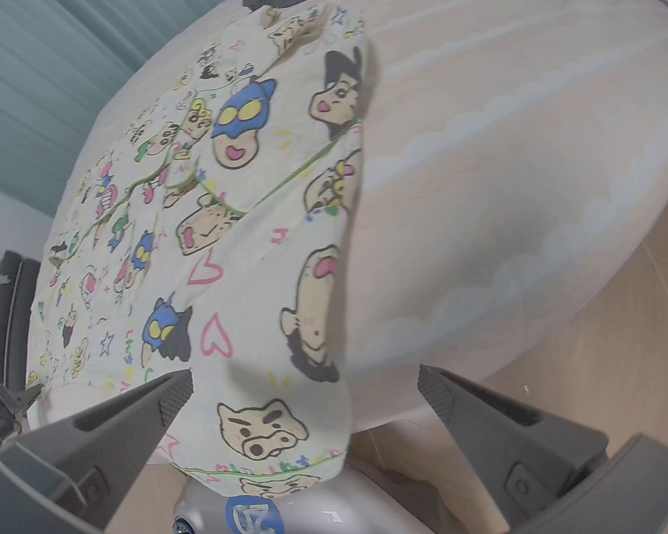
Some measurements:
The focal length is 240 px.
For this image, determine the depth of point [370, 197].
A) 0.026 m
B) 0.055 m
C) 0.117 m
C)
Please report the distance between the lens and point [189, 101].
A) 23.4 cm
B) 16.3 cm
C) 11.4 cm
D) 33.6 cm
A)
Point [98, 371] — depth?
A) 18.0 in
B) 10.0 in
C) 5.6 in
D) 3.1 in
C)
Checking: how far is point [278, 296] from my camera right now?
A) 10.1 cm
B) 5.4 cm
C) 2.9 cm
A)
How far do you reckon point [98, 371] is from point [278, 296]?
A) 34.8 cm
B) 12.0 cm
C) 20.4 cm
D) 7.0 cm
C)
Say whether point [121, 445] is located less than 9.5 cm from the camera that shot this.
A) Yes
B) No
A)
